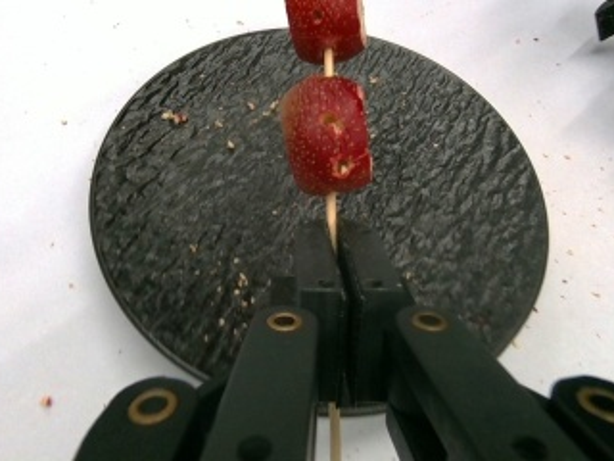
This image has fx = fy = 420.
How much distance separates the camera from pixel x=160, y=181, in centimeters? about 19.1 centimeters
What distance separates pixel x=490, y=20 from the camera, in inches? about 12.1 inches
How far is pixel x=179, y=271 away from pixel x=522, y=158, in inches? about 6.9 inches
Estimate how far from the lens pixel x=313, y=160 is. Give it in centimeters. about 9.7 centimeters
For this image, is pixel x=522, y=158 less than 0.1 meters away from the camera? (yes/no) no
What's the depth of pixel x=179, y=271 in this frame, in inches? about 6.7 inches
